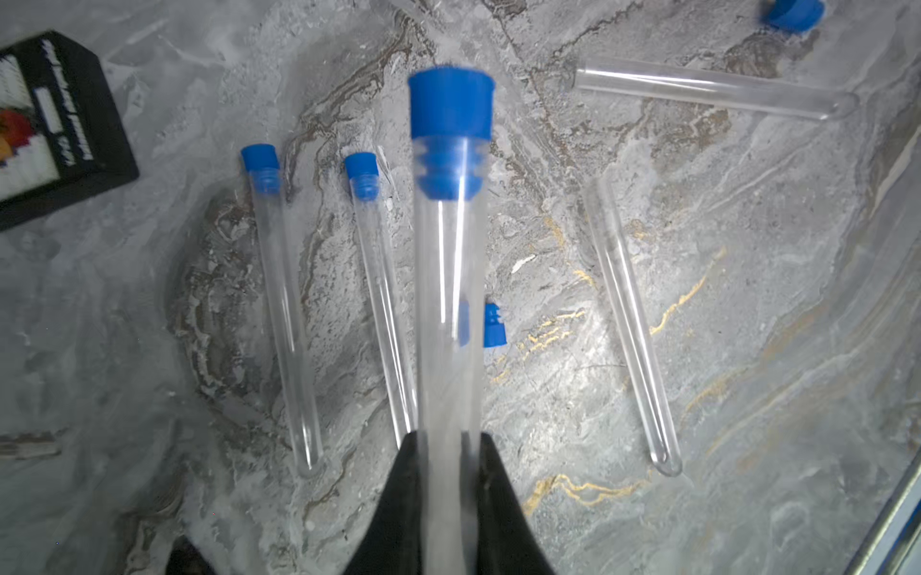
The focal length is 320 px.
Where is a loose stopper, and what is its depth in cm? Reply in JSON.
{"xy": [494, 327], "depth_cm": 16.5}
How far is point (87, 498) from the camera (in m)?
0.172
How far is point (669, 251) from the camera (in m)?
0.177
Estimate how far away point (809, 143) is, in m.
0.179
